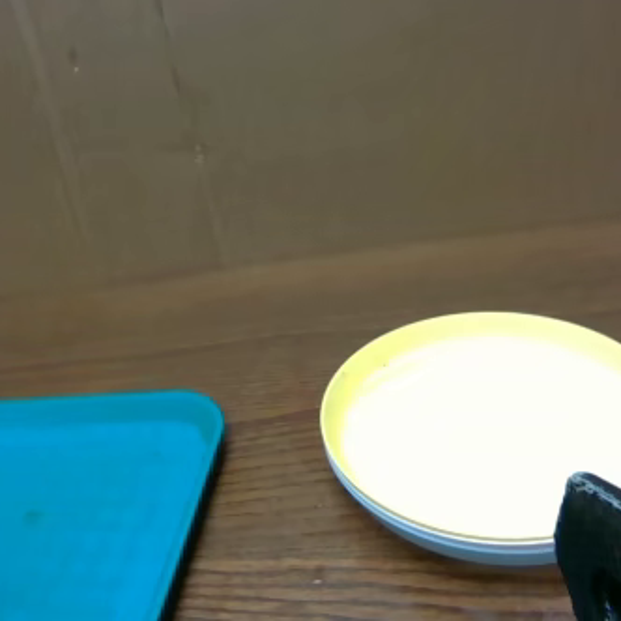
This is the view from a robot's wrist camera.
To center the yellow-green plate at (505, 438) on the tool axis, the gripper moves 13.5 centimetres to the right and 15.0 centimetres down.
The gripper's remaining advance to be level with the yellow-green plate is 20.2 centimetres.
